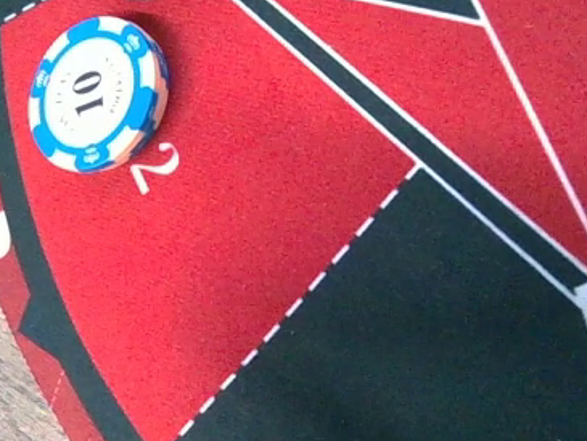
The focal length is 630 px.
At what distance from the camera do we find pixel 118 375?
0.150 meters

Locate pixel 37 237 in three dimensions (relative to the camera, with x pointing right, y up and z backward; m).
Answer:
(-0.071, -0.004, -0.168)

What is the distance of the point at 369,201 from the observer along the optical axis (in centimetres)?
13.6

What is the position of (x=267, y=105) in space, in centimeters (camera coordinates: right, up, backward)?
(-0.6, 2.7, -14.9)

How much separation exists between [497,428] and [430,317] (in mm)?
24

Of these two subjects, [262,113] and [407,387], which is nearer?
[407,387]

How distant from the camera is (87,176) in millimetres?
165

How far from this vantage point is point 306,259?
0.454ft

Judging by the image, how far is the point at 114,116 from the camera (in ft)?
0.498

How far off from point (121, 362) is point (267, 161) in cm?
6.1

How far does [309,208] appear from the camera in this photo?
0.140 m

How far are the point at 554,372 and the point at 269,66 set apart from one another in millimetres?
89

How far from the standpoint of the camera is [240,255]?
0.144 metres

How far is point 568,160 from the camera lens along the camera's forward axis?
0.406 ft

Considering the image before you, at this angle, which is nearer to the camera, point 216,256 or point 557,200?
point 557,200

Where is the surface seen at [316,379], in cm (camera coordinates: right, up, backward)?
(0.5, -3.4, -13.2)

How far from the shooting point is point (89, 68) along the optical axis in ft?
0.516

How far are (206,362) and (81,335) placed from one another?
38 mm

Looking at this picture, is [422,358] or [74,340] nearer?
[422,358]

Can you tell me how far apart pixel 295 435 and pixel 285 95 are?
0.076 meters

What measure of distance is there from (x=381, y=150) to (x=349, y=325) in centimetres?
3.7
